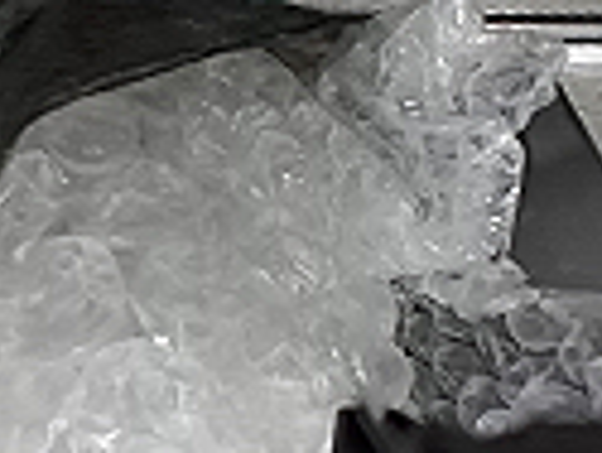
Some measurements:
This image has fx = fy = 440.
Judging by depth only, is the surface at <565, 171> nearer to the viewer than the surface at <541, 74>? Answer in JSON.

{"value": false}

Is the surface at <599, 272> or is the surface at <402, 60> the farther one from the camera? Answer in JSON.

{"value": "surface at <599, 272>"}

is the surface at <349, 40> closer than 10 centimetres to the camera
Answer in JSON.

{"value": false}

